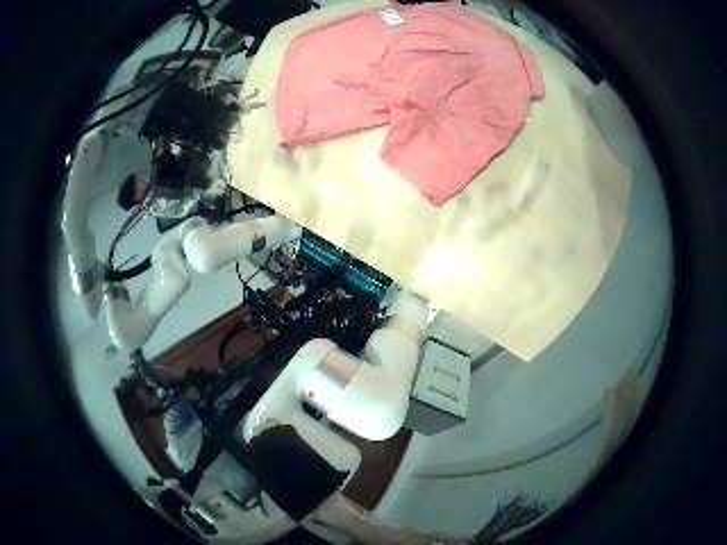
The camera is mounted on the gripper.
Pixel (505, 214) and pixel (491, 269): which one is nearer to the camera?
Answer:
pixel (505, 214)
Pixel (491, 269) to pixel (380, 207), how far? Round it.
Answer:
10 inches
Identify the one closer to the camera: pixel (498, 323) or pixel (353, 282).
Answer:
pixel (498, 323)
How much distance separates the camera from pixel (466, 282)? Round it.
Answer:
12 inches
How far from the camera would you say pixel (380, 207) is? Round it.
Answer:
13 inches
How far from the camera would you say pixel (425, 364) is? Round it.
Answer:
40 inches
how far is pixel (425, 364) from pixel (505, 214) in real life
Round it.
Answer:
43 inches
